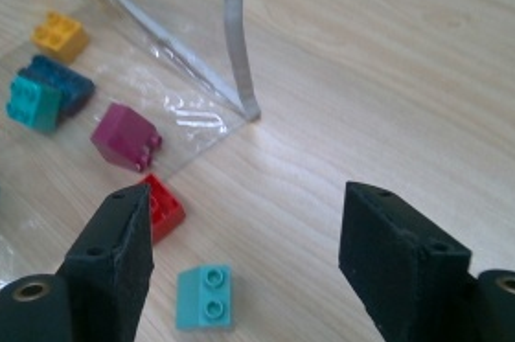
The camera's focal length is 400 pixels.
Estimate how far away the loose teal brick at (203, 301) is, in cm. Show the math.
Actual size ≈ 3.2 cm
Endpoints: (203, 265), (203, 328)
Apparent size = 328 − 265 = 63 px
Distance = focal length × actual size / apparent size = 400 × 3.2 / 63 = 20.3 cm
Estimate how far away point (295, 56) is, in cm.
30.9
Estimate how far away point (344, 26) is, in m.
0.315
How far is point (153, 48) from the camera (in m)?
0.330
